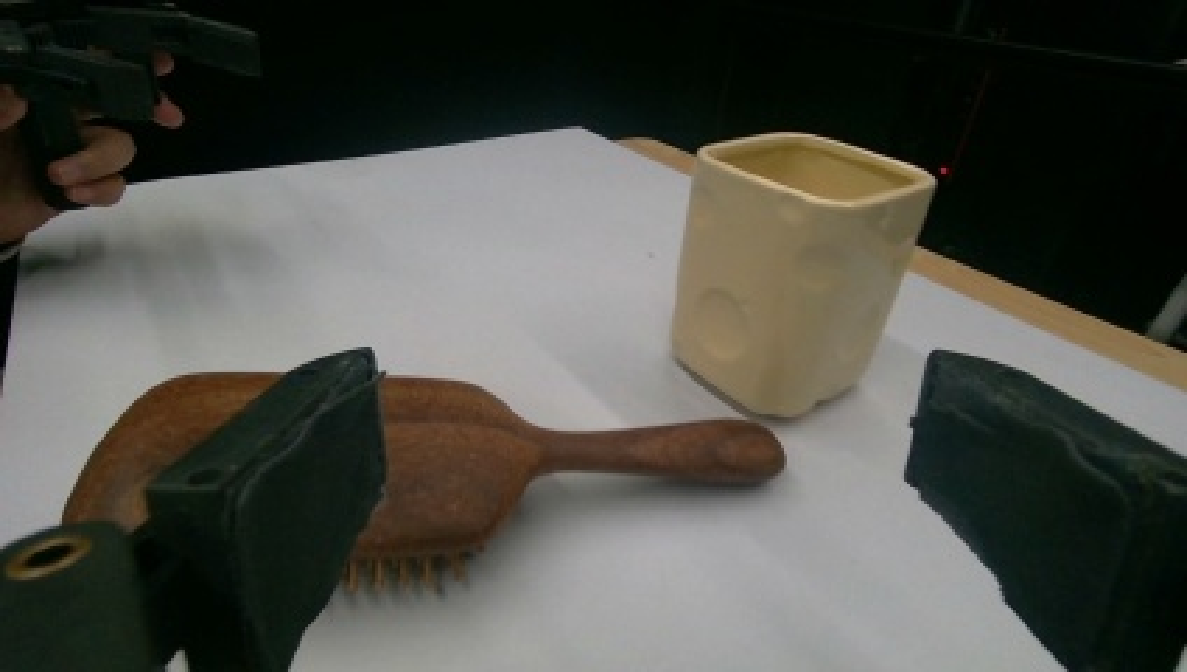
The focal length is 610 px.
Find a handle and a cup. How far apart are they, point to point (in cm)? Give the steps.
Handle: at (715, 452), depth ≈ 23.0 cm
Cup: at (810, 205), depth ≈ 22.0 cm
Offset in the image plane ≈ 9.7 cm
Depth offset = 23.0 − 22.0 = 1.0 cm
Distance = √(offset in the image plane² + depth offset²) = √(9.7² + 1.0²) = 9.8 cm
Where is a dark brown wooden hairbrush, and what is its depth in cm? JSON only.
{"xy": [468, 452], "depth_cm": 20.1}
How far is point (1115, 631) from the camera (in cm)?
6.1
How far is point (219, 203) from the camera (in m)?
0.453
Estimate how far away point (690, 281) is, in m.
0.281
